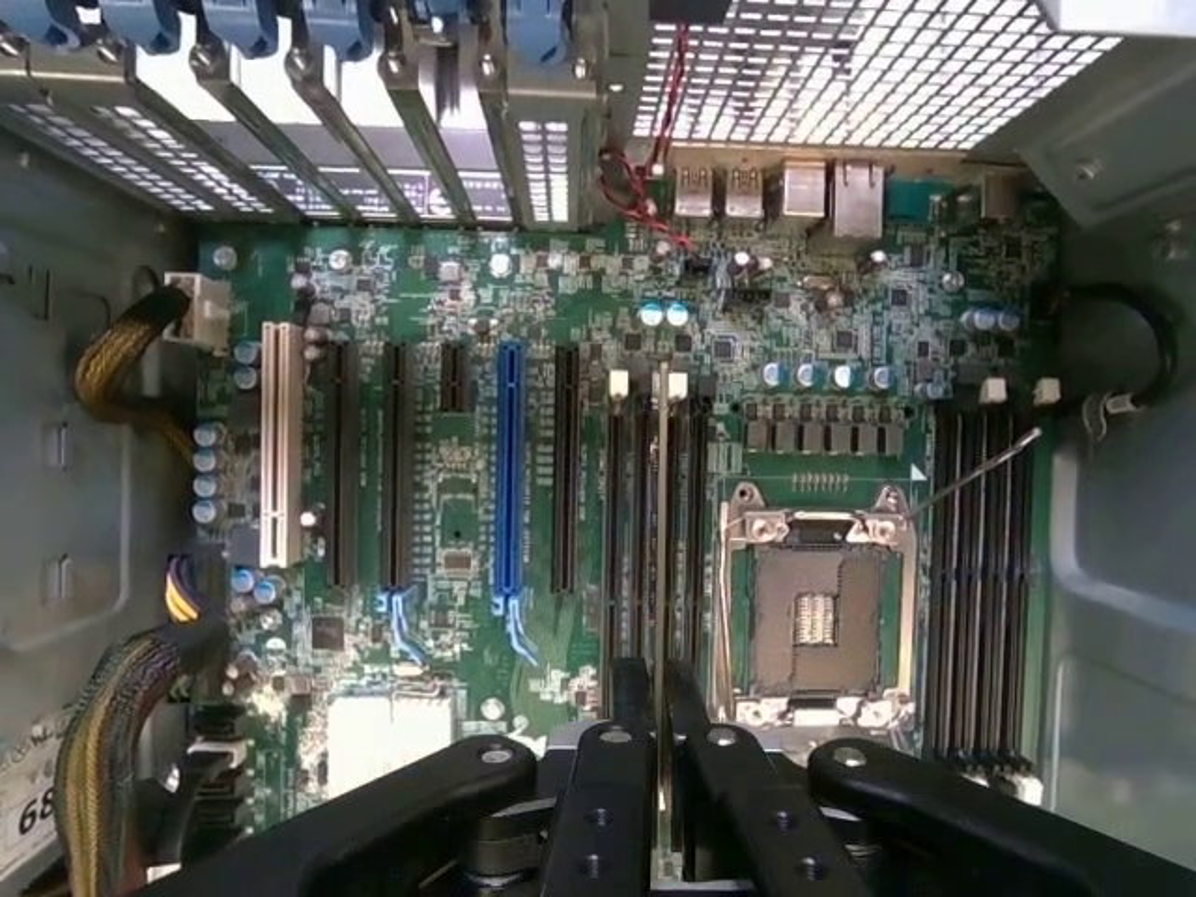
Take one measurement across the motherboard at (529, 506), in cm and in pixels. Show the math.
Actual size: about 32.0 cm
Endpoints: (198, 530), (1044, 470)
Apparent size = sqrt((1044 - 198)^2 + (530 - 470)^2) = 848 px
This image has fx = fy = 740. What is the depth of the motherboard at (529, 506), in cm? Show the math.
Depth = focal length * actual size / apparent size = 740 * 32.0 / 848 = 27.9 cm
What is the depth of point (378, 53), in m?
0.159
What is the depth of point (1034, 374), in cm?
27.9
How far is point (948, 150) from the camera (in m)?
0.238
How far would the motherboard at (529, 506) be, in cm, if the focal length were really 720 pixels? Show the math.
Depth = focal length * actual size / apparent size = 720 * 32.0 / 848 = 27.2 cm
